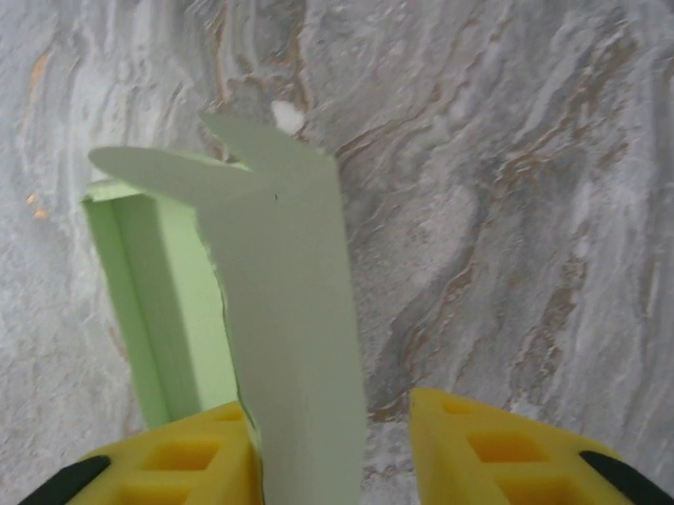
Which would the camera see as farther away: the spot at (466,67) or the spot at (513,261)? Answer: the spot at (513,261)
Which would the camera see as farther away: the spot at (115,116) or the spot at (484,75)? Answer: the spot at (484,75)
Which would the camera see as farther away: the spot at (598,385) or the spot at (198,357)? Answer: the spot at (598,385)
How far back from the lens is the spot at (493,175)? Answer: approx. 26.6 centimeters
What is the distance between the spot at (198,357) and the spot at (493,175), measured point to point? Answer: approx. 21.2 centimeters
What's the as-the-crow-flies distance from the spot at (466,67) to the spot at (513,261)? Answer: approx. 13.2 centimeters
